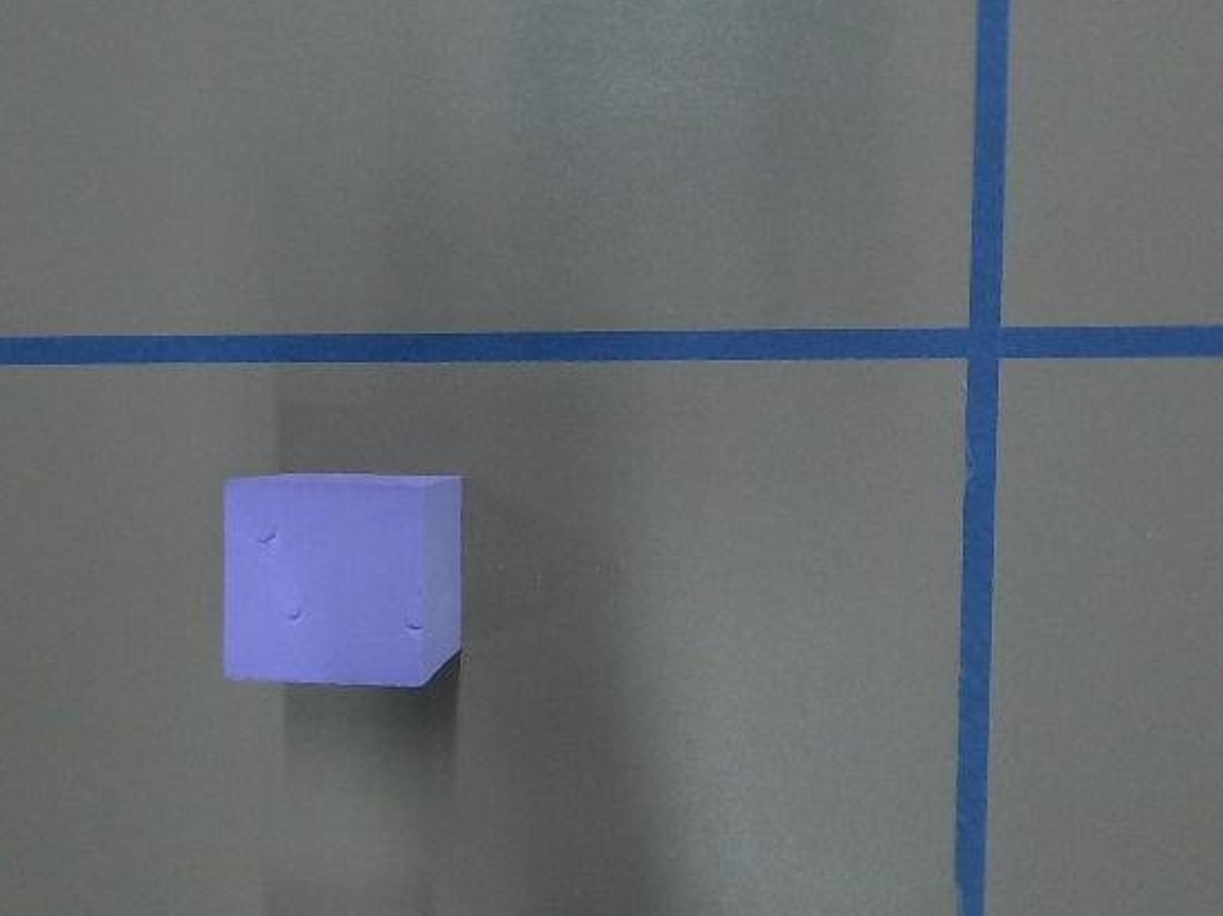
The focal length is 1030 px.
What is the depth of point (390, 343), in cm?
35.8
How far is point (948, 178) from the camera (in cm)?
33.3
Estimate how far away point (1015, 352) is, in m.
0.333
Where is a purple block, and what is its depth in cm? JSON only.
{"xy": [343, 561], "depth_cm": 30.2}
